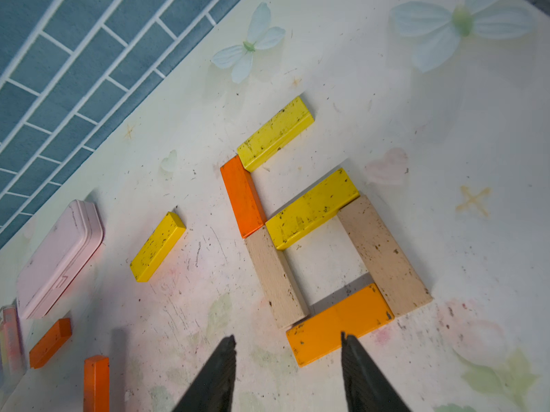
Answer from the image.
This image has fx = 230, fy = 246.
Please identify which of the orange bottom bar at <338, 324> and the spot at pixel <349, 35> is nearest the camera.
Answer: the orange bottom bar at <338, 324>
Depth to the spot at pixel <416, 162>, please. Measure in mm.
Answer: 198 mm
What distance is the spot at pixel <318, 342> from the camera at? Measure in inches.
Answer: 7.4 in
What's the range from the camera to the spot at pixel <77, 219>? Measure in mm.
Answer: 381 mm
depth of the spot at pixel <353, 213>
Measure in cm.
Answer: 19.9 cm
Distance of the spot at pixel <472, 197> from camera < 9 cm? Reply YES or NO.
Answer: NO
